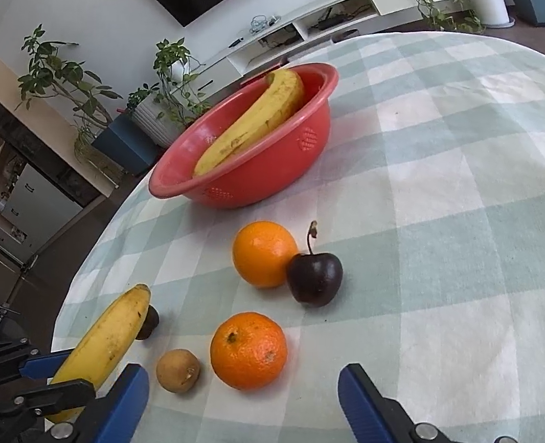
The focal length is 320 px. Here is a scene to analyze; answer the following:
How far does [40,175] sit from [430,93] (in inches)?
150.32

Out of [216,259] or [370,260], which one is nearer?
[370,260]

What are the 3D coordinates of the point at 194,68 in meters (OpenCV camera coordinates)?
(-0.538, -1.163, 2.093)

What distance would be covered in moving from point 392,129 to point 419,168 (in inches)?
2.38

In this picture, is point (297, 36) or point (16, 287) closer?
point (297, 36)

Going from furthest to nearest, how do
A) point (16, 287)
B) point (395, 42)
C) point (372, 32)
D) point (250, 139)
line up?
1. point (16, 287)
2. point (372, 32)
3. point (395, 42)
4. point (250, 139)

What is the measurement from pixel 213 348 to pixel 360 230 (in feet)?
0.349

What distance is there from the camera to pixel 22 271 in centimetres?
421.5

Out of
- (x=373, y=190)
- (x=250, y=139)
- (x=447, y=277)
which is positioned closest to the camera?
(x=447, y=277)

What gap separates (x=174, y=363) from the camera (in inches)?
6.23

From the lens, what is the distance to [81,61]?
210.4 centimetres

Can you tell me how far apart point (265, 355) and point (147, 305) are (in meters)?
0.108

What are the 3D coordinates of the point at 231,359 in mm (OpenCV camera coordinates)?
(-18, 62, 131)

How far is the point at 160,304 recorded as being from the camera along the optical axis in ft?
0.799

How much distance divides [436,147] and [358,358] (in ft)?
0.493

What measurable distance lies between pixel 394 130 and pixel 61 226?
4304 mm

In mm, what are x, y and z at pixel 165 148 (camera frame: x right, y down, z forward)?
(-857, -632, 2439)

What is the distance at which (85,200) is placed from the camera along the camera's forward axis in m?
3.101

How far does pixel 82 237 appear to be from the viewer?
8.767 ft

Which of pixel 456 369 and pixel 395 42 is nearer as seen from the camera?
pixel 456 369

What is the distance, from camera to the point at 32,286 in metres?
3.004

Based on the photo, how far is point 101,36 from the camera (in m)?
1.954

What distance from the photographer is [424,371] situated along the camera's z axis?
10.7cm
